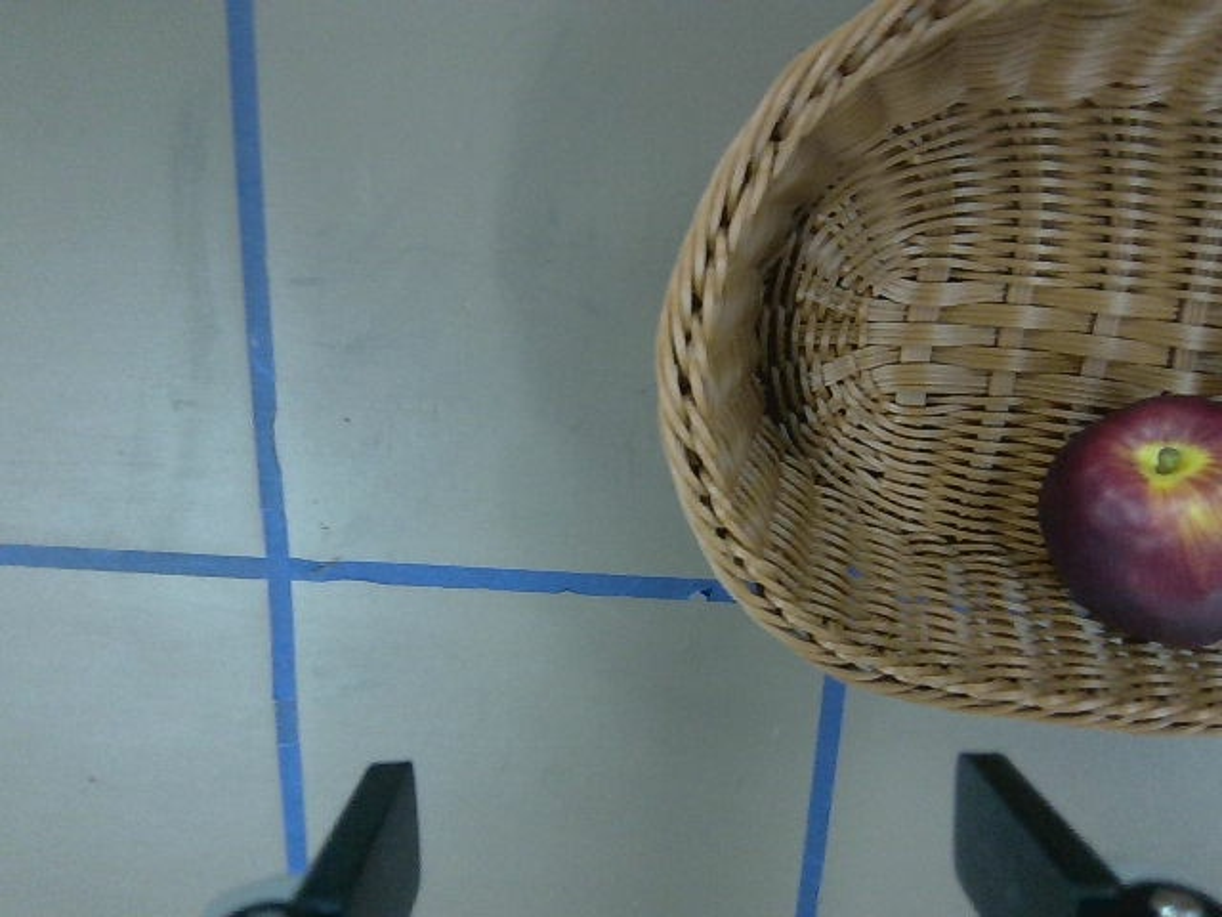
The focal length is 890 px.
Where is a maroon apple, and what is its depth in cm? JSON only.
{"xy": [1131, 497], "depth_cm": 28.6}
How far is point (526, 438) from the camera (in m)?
0.353
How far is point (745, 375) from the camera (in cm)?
32.2
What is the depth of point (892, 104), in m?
0.288
